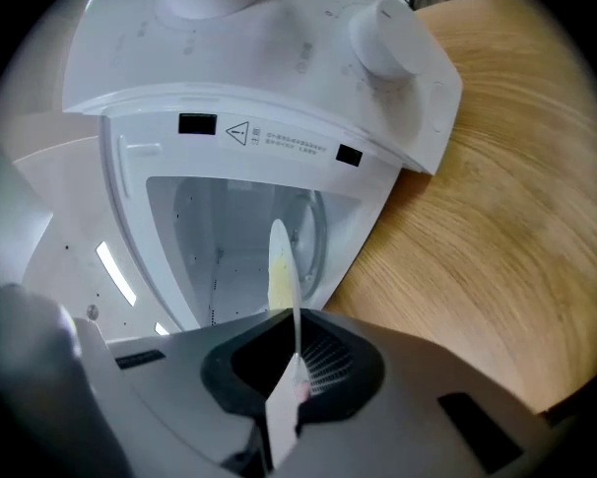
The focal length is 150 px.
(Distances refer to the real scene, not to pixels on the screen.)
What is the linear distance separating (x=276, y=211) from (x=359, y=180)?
0.28 m

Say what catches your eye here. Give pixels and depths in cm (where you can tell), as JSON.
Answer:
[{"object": "plate", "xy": [279, 261]}, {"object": "microwave", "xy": [260, 78]}, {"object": "warning label", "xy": [279, 139], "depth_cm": 8.1}]

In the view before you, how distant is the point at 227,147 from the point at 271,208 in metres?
0.31

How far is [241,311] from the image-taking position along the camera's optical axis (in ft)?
0.95

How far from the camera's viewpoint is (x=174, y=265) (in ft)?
0.39

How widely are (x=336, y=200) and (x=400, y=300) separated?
0.14 meters

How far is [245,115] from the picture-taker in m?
0.07

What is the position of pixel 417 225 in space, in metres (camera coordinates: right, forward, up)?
(0.120, 0.126, 0.014)

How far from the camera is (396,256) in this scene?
0.15 m

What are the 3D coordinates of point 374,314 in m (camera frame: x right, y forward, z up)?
(0.102, 0.174, -0.102)

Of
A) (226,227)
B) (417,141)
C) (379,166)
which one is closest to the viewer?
(417,141)

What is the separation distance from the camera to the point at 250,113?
2.60 inches

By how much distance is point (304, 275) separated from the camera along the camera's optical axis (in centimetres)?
25.1

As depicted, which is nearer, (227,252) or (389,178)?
(389,178)

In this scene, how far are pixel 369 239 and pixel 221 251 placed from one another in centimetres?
37.6

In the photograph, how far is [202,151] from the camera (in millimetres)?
72

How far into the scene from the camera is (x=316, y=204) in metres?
0.20

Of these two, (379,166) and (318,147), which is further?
(379,166)
